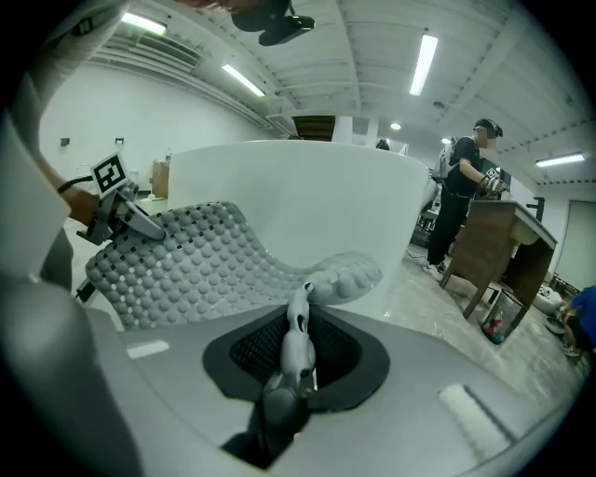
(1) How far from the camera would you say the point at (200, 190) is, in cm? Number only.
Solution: 58.5
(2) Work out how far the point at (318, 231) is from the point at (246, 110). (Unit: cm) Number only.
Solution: 446.8
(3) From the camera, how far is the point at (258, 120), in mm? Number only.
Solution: 3572
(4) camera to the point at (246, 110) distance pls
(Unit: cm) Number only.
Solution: 291.3
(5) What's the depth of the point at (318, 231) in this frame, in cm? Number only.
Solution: 40.7
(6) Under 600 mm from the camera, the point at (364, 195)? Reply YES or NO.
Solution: YES
